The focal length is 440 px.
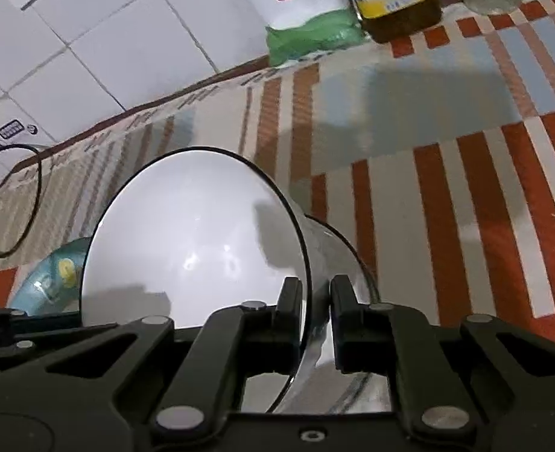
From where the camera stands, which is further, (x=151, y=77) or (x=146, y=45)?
(x=151, y=77)

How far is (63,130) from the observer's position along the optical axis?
61.5 cm

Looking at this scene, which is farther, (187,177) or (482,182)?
(482,182)

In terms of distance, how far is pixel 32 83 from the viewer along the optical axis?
537 millimetres

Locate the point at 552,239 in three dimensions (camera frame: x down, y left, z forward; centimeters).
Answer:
(1.1, -16.1, 23.0)

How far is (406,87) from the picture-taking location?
13.83 inches

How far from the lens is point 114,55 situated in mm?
500

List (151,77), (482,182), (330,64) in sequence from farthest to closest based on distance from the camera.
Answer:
(151,77)
(330,64)
(482,182)

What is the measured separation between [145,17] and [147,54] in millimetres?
53

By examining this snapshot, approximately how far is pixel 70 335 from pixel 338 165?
237 millimetres

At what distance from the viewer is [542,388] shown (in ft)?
0.196

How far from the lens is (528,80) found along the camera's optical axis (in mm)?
294

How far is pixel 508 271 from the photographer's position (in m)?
0.237

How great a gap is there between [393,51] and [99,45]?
347 millimetres

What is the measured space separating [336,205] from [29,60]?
0.460 meters

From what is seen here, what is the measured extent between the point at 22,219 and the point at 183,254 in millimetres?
502

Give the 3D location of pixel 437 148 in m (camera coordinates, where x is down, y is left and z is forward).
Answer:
(-0.055, -0.115, 0.305)

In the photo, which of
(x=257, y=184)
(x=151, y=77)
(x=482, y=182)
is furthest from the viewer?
(x=151, y=77)

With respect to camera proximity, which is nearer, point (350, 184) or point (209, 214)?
point (209, 214)

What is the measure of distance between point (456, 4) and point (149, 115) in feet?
1.239

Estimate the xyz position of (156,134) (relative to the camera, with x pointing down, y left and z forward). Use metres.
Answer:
(-0.104, 0.141, 0.500)

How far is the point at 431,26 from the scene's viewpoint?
37.8cm

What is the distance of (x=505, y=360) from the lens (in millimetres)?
72
